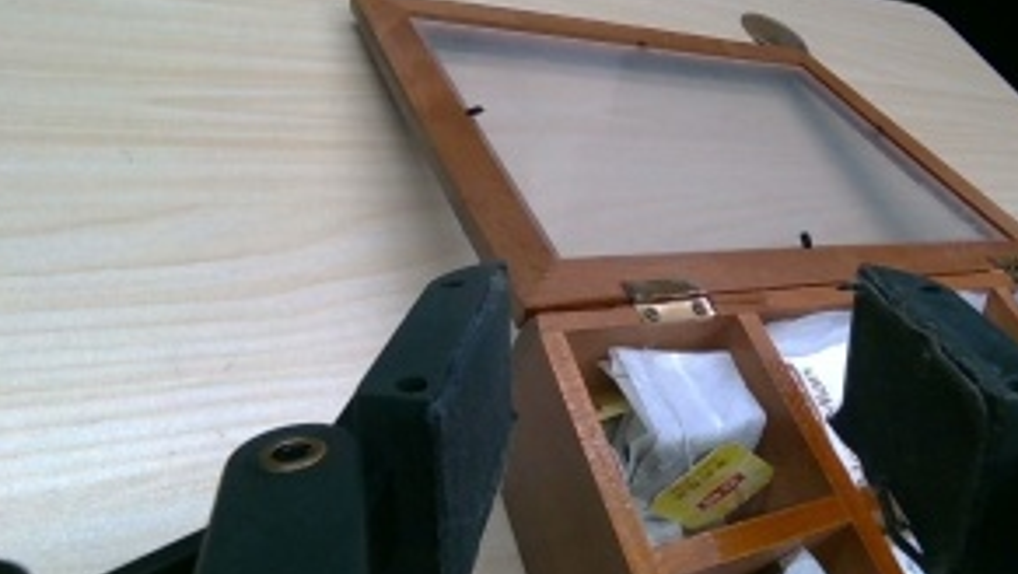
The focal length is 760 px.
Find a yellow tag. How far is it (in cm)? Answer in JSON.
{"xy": [729, 474], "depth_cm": 19.2}
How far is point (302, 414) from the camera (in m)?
0.200
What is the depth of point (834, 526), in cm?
17.9
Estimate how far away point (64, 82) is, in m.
0.237
